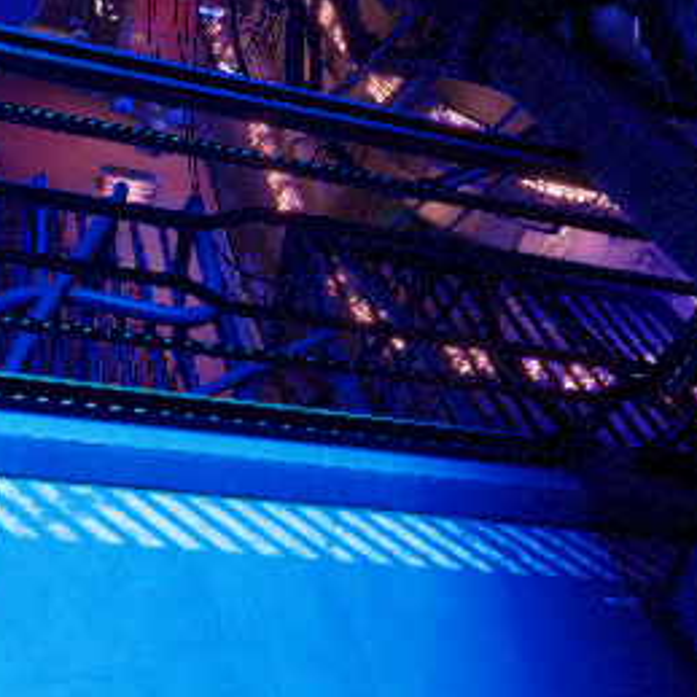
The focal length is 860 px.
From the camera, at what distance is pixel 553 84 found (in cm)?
339

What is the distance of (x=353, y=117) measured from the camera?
9.34 feet

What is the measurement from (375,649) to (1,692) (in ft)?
4.25

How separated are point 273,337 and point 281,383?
20.5m

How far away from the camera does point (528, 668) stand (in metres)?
3.13

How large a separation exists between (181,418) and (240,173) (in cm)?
3323

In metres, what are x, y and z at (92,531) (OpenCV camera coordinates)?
(-0.91, 0.65, 2.89)

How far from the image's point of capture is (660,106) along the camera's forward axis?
4313mm

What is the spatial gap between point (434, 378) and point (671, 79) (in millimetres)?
1441

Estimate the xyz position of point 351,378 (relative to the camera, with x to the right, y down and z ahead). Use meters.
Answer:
(-0.02, 0.19, 4.61)

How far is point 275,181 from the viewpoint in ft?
91.6

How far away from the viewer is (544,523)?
3892mm

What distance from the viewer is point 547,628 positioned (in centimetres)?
335

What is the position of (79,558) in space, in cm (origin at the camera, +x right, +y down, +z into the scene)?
(-92, 72, 276)

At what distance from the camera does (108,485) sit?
10.2 feet

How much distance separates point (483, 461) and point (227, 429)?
115cm

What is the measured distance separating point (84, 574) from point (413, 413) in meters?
22.5

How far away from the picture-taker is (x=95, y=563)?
9.09 ft
